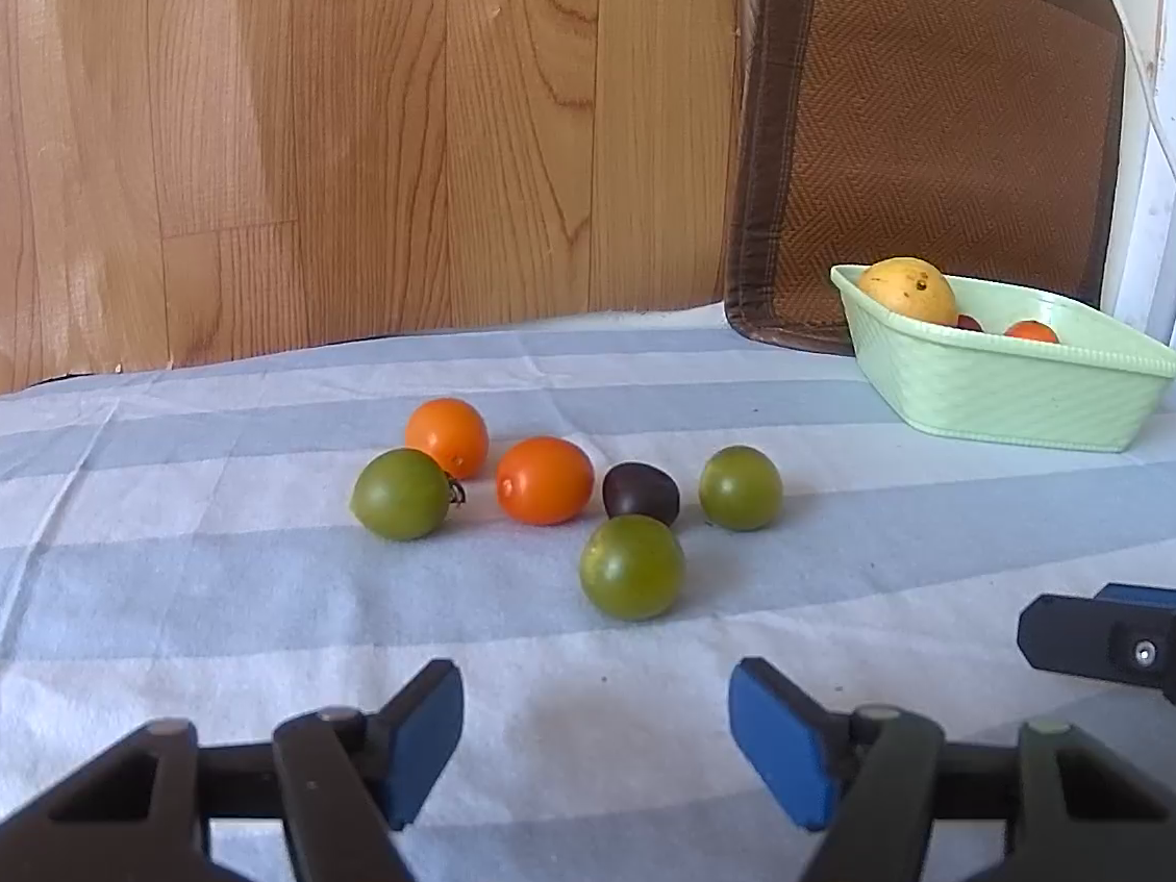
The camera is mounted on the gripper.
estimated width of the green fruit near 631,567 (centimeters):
3
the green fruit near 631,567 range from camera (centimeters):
21
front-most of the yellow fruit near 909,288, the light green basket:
light green basket
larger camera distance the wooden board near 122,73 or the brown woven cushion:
brown woven cushion
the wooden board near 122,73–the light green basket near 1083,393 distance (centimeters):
54
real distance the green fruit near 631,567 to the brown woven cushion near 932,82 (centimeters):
46
